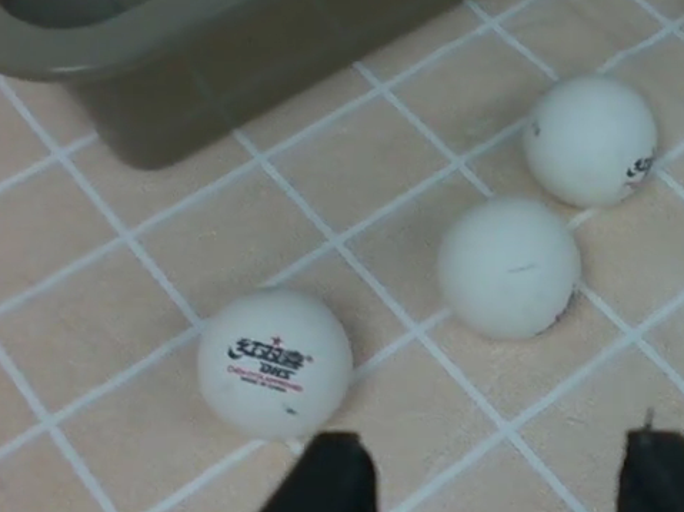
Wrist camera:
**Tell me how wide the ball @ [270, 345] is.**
Around 38mm

